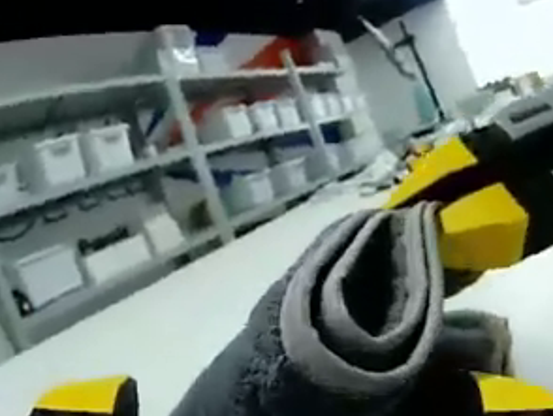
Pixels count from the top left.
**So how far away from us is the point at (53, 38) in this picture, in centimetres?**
262.1

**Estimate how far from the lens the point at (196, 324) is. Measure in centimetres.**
54.5

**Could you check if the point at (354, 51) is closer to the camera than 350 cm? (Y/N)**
N

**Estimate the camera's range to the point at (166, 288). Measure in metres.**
0.909

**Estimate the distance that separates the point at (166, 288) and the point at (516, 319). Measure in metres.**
0.802

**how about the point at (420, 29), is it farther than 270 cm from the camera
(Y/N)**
Y

